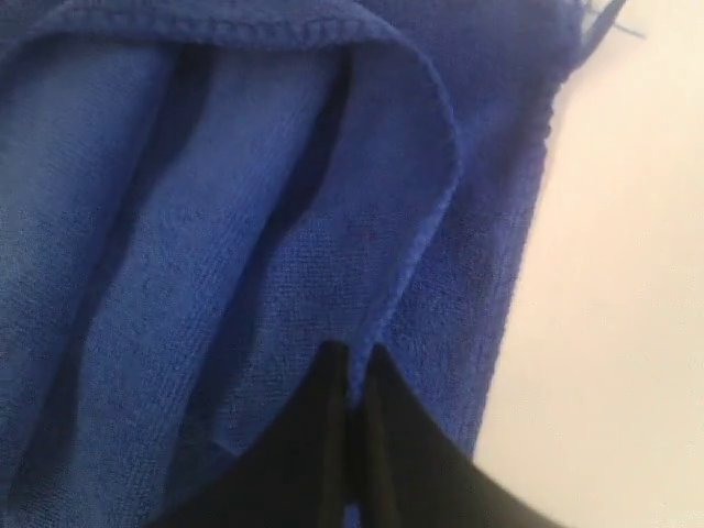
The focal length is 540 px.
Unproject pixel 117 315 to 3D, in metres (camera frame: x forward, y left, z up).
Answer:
(0.119, 0.051, -0.016)

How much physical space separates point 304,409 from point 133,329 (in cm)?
5.0

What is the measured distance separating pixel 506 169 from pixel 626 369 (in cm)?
6.2

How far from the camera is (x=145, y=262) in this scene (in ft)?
0.40

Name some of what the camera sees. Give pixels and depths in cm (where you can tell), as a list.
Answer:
- bare white table [627, 287]: 14.5 cm
- loose thread [607, 21]
- blue towel [220, 253]: 12.1 cm

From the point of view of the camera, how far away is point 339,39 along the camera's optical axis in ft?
0.41

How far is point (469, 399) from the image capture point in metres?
0.13

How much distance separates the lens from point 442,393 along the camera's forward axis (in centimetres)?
13.1

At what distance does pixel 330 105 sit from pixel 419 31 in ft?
0.10

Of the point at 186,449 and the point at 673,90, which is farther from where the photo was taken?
the point at 673,90

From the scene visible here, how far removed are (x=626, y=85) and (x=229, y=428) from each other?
0.13 meters

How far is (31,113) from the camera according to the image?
121mm

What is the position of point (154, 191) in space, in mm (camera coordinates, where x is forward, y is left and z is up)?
(125, 45, 11)

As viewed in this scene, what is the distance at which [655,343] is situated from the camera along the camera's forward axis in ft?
0.47

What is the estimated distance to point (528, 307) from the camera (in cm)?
14.5

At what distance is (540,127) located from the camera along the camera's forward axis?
139mm

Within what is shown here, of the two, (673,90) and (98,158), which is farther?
(673,90)
